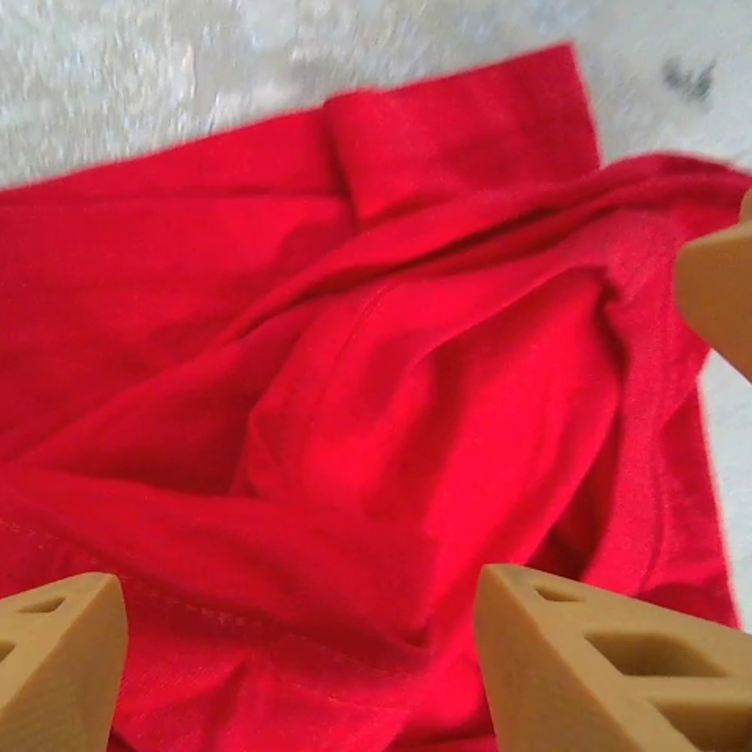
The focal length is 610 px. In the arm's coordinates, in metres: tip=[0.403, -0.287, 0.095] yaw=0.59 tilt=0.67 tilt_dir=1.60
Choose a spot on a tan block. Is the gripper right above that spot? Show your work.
Tan block: pixel (748, 298)
Spot straight below the gripper: (227, 552)
Error right in the picture ≈ 0.074 m
Error up in the picture ≈ 0.048 m
Picture right, in the arm's axes = (cos(yaw), sin(yaw)) = (cos(0.59), sin(0.59)) = (0.831, 0.556)
Picture up, in the arm's axes = (-sin(yaw), cos(yaw)) = (-0.556, 0.831)
Move = error right × picture right + error up × picture up = 0.074 × (0.831, 0.556) + 0.048 × (-0.556, 0.831) = (0.035, 0.081) m
New position = tip + move = (0.403, -0.287) + (0.035, 0.081) = (0.438, -0.206) m
Distance to move = √(0.035² + 0.081²) = 0.088 m
Lined up (within 0.02 m)? 0.088 ≥ 0.02, so no
